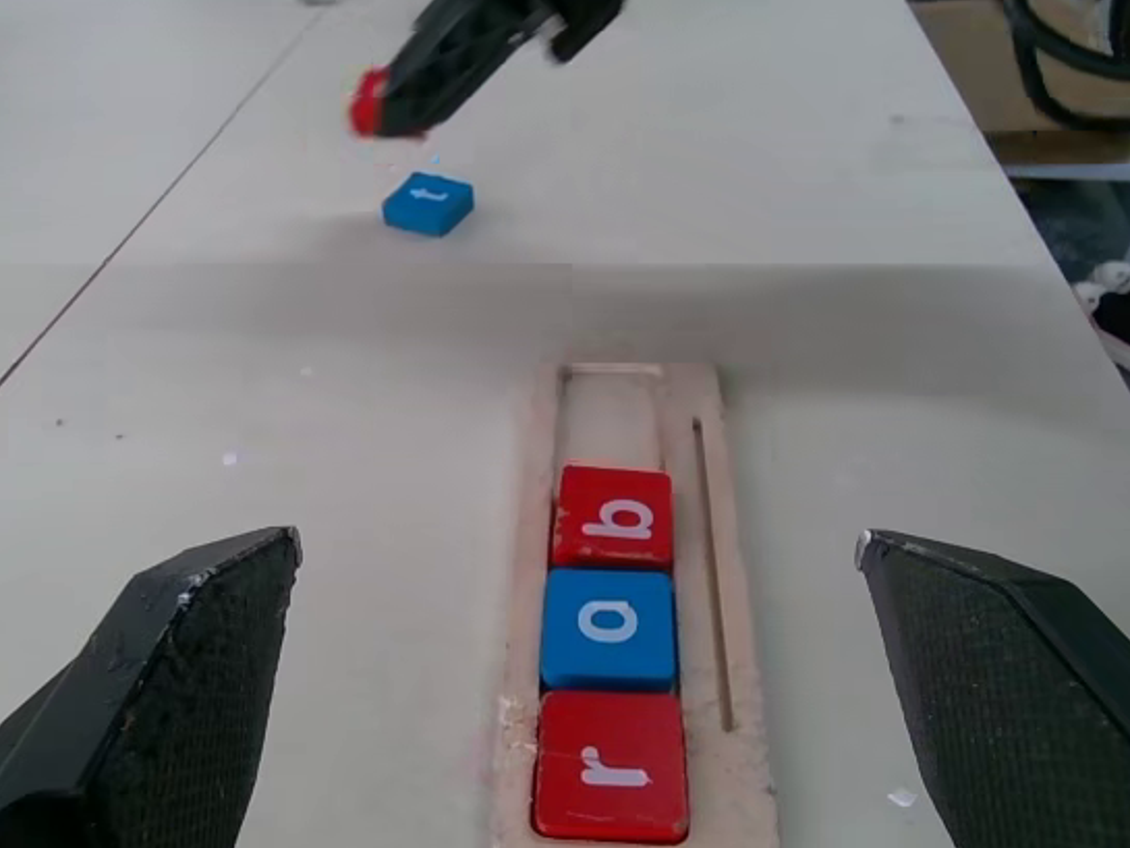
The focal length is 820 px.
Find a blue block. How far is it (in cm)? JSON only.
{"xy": [430, 204], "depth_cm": 34.1}
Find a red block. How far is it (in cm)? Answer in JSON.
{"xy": [612, 768], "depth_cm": 17.2}
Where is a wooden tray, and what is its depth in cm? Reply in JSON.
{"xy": [741, 685], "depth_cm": 18.9}
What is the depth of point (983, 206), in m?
0.346
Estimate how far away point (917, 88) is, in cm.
43.2
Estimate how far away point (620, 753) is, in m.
0.174
